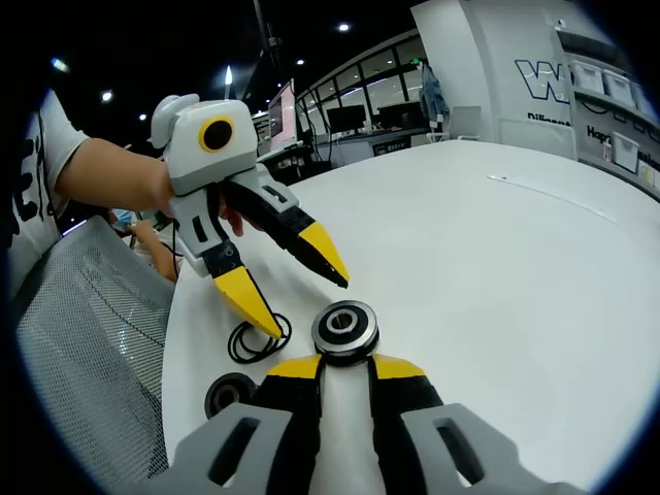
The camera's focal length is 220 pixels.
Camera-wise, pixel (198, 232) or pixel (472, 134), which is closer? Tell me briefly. Pixel (198, 232).
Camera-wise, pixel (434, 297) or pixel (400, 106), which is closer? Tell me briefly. Pixel (434, 297).
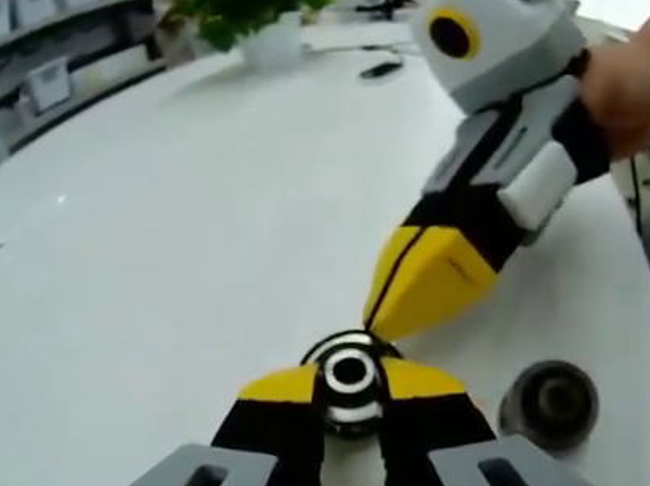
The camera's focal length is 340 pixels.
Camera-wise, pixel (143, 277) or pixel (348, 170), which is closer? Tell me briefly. Pixel (143, 277).
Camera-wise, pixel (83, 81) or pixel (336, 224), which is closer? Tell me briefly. Pixel (336, 224).
